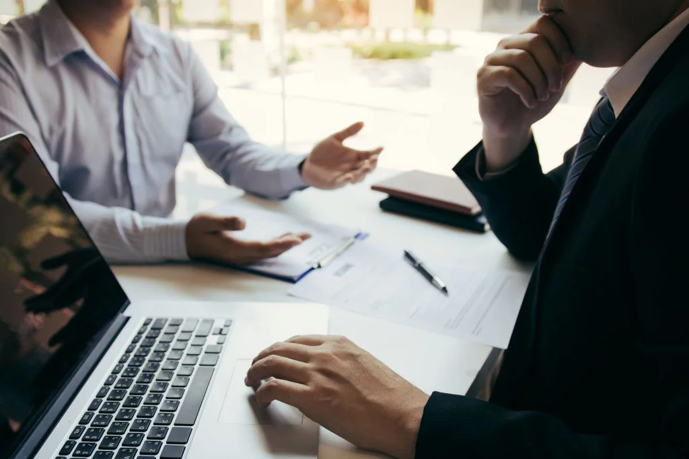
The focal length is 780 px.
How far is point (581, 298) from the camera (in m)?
0.85
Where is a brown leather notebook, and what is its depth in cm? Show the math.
Location: (430, 191)
Edge pixels: (374, 184), (480, 206)
Size in the image = √((480 − 374)² + (206 − 184)²) = 108 px
Physical size ≈ 18.5 cm
Depth = focal length × physical size ÷ size in the image = 780 × 18.5 ÷ 108 = 133.6 cm
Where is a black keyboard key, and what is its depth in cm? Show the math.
Location: (194, 397)
Edge pixels: (182, 425), (207, 367)
Size in the image = √((207 − 182)² + (425 − 367)²) = 63 px
Physical size ≈ 6.9 cm
Depth = focal length × physical size ÷ size in the image = 780 × 6.9 ÷ 63 = 85.4 cm
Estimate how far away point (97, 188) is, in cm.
144.3
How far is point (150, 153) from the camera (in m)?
1.52
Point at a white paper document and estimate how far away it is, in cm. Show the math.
Location: (418, 298)
Edge pixels: (299, 281), (519, 310)
Size in the image = √((519 − 299)² + (310 − 281)²) = 222 px
Physical size ≈ 30.2 cm
Depth = focal length × physical size ÷ size in the image = 780 × 30.2 ÷ 222 = 106.1 cm
